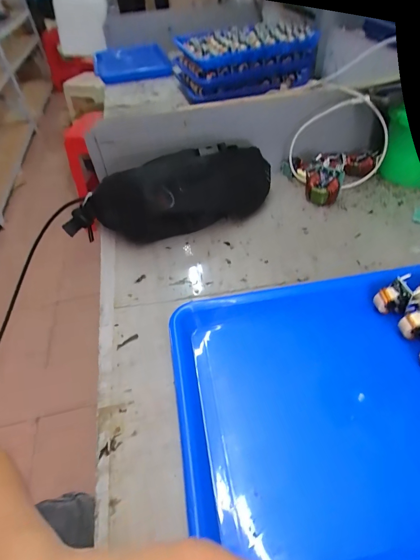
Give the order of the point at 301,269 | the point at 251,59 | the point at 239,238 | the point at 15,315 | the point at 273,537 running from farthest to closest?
the point at 15,315, the point at 251,59, the point at 239,238, the point at 301,269, the point at 273,537

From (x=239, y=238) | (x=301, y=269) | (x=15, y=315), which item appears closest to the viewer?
(x=301, y=269)

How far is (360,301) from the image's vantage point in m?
0.352

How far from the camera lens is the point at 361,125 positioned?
530 millimetres

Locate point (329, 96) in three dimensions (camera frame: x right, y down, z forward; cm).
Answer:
(18.1, -27.9, 48.7)

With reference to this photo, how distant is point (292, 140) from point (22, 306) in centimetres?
121.5

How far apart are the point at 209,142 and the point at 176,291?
0.851 feet

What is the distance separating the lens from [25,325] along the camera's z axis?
1.287 metres

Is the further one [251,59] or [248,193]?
[251,59]

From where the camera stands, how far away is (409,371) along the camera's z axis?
31.3cm

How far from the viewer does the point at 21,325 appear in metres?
1.277

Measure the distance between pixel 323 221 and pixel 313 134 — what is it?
14.8cm

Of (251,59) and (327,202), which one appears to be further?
(251,59)

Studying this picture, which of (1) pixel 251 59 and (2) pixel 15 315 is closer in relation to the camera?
(1) pixel 251 59

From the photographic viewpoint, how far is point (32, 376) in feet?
4.116

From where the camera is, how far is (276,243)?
44.5 cm

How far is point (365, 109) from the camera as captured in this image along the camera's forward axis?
0.508 m

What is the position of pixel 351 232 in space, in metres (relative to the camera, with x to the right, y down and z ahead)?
(0.201, -0.068, 0.456)

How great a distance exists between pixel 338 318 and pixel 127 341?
232 mm

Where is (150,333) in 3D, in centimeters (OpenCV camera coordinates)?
(-6.7, 6.1, 36.7)

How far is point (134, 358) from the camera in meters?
0.346

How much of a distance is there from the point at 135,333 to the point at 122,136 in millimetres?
327

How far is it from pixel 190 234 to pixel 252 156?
14.8cm
